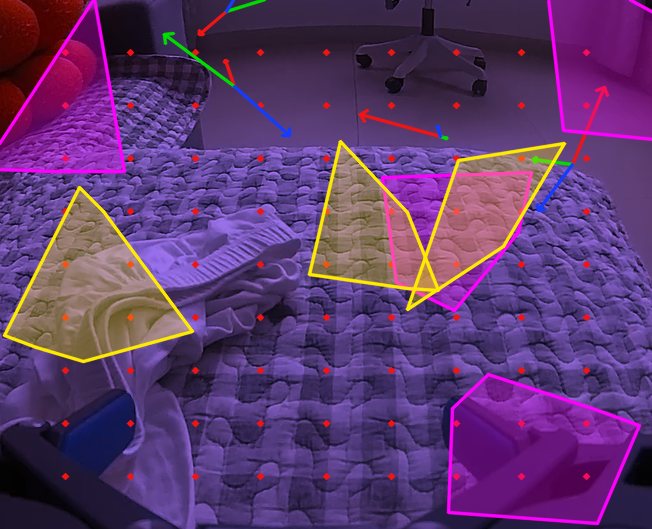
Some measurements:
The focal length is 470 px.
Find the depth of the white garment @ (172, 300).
26.1 cm
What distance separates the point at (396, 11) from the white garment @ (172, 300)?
227.4 cm
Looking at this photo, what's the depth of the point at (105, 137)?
61.6 cm
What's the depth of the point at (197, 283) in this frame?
27.5 cm
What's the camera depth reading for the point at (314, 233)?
36.7 cm
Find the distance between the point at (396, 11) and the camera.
209.1 cm
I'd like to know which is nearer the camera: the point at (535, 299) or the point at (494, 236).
the point at (535, 299)
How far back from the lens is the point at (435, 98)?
163.9 cm
